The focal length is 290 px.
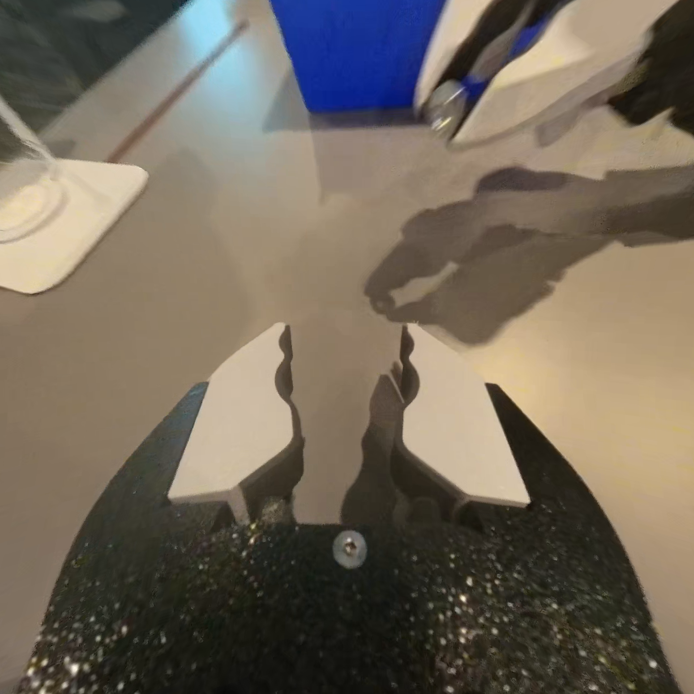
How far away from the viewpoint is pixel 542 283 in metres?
0.190

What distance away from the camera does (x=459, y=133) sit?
4.44 inches

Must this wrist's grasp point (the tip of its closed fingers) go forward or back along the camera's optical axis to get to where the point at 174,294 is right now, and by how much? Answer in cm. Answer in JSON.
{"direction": "forward", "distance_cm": 8.9}

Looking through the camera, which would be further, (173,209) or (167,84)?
(167,84)

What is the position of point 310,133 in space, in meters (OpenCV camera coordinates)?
(-0.038, -0.222, 0.303)

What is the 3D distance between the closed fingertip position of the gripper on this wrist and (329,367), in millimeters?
49

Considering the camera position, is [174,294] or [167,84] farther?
[167,84]

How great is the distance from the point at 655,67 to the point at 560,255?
107 millimetres

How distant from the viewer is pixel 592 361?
0.164m

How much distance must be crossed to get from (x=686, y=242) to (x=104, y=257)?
44.6 cm

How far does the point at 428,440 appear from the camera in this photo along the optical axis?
0.241 feet

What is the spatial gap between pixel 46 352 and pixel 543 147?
43.4 cm

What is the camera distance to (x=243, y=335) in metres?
0.206

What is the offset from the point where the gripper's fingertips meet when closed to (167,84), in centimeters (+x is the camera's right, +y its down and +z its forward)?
(-25.0, -35.6, 26.1)

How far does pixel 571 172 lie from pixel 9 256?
19.89 inches

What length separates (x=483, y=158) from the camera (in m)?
0.249

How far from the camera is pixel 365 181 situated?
25.8cm

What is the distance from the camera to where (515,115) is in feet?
0.342

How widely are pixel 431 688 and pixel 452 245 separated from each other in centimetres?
22.2

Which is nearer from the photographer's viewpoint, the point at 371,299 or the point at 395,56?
the point at 371,299

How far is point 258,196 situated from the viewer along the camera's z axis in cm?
27.1

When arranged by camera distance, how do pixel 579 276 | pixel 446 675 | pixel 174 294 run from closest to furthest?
pixel 446 675 → pixel 579 276 → pixel 174 294

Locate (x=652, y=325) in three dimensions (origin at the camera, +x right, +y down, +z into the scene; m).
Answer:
(0.175, -0.012, 0.167)

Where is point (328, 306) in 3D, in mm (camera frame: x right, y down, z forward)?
(-13, -29, 206)

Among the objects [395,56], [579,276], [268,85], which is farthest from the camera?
[268,85]

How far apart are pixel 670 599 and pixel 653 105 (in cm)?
19.7

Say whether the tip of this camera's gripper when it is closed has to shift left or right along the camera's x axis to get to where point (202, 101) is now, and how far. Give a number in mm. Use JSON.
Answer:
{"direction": "left", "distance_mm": 183}
